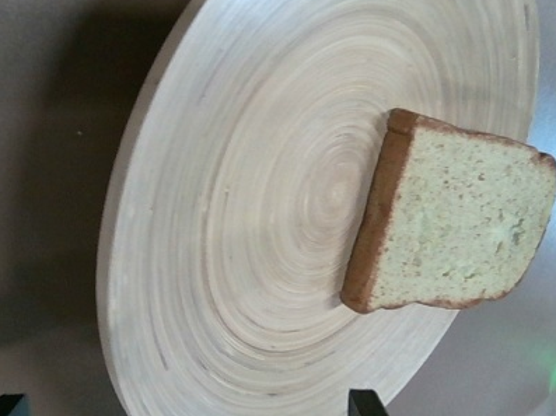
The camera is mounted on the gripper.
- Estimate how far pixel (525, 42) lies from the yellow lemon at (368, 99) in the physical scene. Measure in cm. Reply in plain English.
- I can't tell, because I don't see any yellow lemon.
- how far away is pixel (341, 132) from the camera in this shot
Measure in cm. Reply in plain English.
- Approximately 28.1 cm.
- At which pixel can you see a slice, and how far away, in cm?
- (460, 220), 33.6 cm
